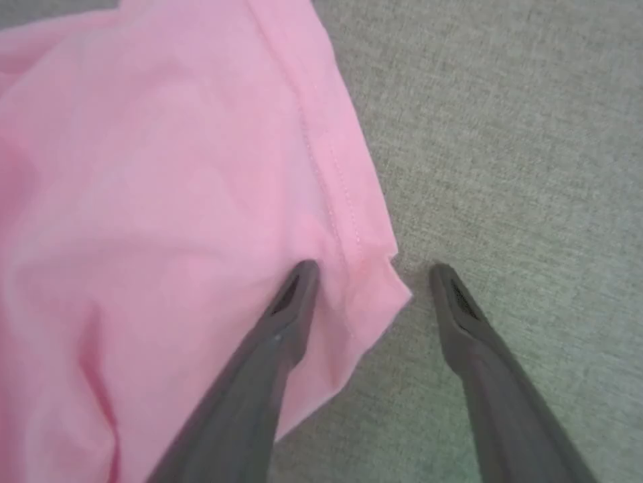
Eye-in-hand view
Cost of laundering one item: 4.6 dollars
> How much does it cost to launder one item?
It costs 4.6 dollars to launder one item.
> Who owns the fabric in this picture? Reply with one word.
Unknown
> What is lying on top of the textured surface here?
A piece of pink fabric is lying on the grey surface.
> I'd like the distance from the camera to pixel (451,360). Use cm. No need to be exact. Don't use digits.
Eight centimetres.
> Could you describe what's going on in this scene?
A piece of pink fabric with a stitched hem lies on a grey, woven-looking surface, filling much of the left side. Two dark gripper fingers reach in from the bottom, one on either side of a corner of the fabric. The fabric is softly wrinkled, with a few folds toward the left.
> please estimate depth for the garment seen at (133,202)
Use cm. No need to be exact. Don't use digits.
Eleven centimetres.
